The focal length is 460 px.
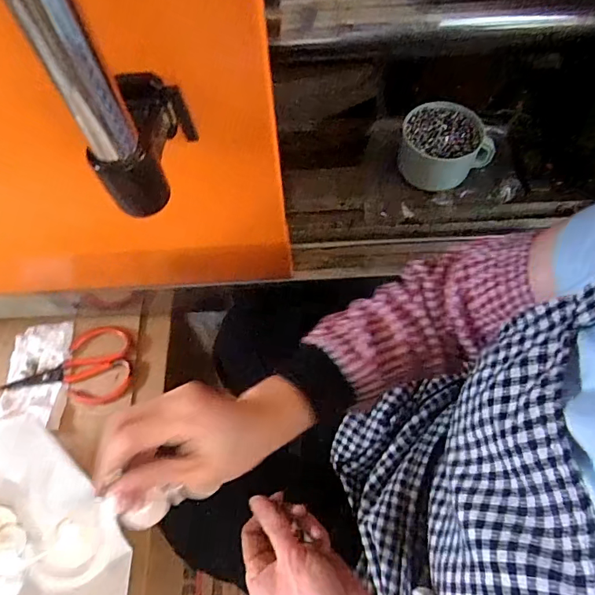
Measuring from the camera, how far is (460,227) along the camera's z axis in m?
0.573

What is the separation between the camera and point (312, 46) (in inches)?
20.77

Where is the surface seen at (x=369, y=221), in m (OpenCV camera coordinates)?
(0.093, -0.098, 0.590)

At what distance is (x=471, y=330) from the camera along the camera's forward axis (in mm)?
383

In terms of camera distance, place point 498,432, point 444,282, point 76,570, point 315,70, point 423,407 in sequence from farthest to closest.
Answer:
point 315,70
point 423,407
point 444,282
point 76,570
point 498,432

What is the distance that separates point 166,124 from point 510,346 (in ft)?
0.887

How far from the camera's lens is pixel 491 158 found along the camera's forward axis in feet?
1.787

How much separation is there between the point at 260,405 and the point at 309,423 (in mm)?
45

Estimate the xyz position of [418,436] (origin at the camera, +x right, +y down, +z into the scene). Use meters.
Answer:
(0.127, 0.146, 0.481)

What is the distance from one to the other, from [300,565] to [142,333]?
1.352 ft

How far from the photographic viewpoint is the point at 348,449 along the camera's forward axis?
1.677 feet

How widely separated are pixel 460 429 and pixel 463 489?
47mm

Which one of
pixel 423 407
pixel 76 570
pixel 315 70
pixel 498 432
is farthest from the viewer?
pixel 315 70

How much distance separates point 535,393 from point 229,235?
270 mm

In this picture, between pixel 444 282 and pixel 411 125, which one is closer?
pixel 444 282

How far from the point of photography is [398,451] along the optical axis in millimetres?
484

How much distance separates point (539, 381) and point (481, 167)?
0.357 m

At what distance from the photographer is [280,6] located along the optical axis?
0.515 meters

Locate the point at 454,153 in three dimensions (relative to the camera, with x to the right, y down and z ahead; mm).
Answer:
(185, -170, 538)

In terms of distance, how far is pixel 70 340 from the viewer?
0.636m

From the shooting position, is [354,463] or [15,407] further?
[15,407]

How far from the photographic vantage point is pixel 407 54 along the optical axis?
52.3 cm

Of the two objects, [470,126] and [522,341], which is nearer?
[522,341]
